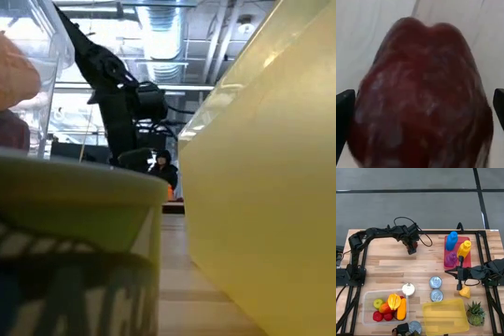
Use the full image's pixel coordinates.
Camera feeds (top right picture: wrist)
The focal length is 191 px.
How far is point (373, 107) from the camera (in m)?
0.073
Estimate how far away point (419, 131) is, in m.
0.069
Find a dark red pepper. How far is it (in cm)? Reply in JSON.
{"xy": [421, 97], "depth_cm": 7.2}
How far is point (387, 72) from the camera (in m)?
0.077
